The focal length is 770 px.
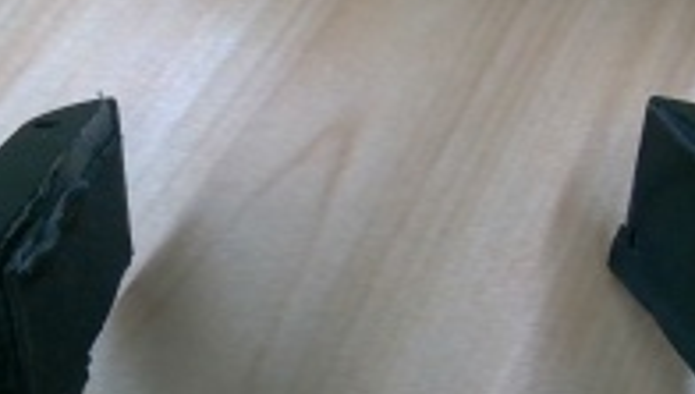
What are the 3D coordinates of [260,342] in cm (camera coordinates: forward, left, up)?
(10.2, 1.2, -1.9)

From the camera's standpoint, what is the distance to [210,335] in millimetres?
103

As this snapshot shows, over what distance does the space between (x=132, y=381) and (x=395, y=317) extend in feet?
0.116

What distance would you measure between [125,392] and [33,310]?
3.6cm

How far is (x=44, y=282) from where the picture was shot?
6.9cm

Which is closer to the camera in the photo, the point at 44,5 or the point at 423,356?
the point at 423,356

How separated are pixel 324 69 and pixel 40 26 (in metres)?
0.047

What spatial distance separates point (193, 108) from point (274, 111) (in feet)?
0.041

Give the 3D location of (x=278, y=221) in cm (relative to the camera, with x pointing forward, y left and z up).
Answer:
(10.9, 1.0, -0.3)

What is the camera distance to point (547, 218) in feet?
0.354

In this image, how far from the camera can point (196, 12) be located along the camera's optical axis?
12.2 centimetres

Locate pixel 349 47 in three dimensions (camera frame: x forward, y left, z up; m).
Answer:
(0.119, 0.000, 0.023)

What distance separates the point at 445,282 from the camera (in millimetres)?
105

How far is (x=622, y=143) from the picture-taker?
0.366 feet

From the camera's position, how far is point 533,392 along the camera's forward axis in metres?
0.099

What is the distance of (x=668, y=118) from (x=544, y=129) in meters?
0.029

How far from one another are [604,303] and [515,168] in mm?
22

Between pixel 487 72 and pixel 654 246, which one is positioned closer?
pixel 654 246

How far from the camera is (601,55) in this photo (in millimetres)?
117

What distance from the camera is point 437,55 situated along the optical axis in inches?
4.63
